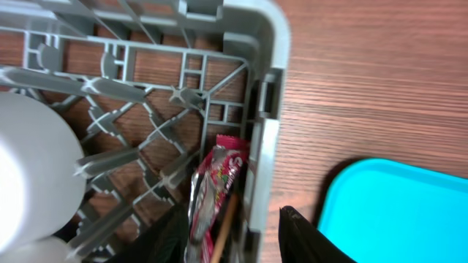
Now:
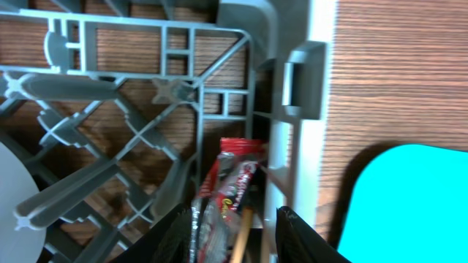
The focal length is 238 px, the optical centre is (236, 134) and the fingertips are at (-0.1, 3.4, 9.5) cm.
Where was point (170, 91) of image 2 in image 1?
[184, 95]
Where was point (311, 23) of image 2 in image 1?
[274, 54]
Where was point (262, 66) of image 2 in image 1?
[253, 85]
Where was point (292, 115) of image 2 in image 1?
[262, 117]
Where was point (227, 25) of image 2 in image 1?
[230, 53]
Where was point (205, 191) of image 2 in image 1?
[201, 169]
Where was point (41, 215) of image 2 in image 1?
[90, 168]
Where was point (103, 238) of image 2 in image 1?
[120, 208]
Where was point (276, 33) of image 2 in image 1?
[259, 62]
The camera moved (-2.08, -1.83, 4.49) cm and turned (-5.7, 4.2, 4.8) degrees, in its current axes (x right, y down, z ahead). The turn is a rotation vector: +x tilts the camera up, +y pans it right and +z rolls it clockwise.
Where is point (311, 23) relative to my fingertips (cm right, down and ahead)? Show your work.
Same point in image 1: (274, 54)
Lens distortion: small
Corrected for the turn = (274, 54) rotated by (5.7, -4.2, -4.8) degrees = (249, 25)
Parallax in x = 249 − 311 = -62 px
Pixels from centre = 249 − 236 = 13 px
Depth = (focal length × move right − pixels from centre × move ahead) / parallax = (238 × (-2.08) − 13 × 4.49) / (-62) = (-495.04 − 58.37) / (-62) = -553.41 / (-62) = 8.9 cm
Right of the camera = (x − centre x) × depth / focal length = (311 − 236) × 8.9 / 238 = 2.8 cm
Down from the camera = (y − centre y) × depth / focal length = (23 − 134) × 8.9 / 238 = -4.2 cm
Offset = (right, down, depth) − fingertips = (2.8, -4.2, 8.9) − (-0.1, 3.4, 9.5) = (2.9, -7.6, -0.6) cm
Is that point where the fingertips would close? no
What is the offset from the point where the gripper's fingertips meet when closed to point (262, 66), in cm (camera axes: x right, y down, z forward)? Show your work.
Same point in image 1: (253, 85)
Lens distortion: small
Corrected for the turn = (253, 85) rotated by (5.7, -4.2, -4.8) degrees = (230, 59)
Parallax in x = 230 − 262 = -32 px
Pixels from centre = 230 − 236 = -6 px
Depth = (focal length × move right − pixels from centre × move ahead) / parallax = (238 × (-2.08) − (-6) × 4.49) / (-32) = (-495.04 − (-26.94)) / (-32) = -468.1 / (-32) = 14.6 cm
Right of the camera = (x − centre x) × depth / focal length = (262 − 236) × 14.6 / 238 = 1.6 cm
Down from the camera = (y − centre y) × depth / focal length = (66 − 134) × 14.6 / 238 = -4.2 cm
Offset = (right, down, depth) − fingertips = (1.6, -4.2, 14.6) − (-0.1, 3.4, 9.5) = (1.7, -7.6, 5.1) cm
Is that point where the fingertips would close? no
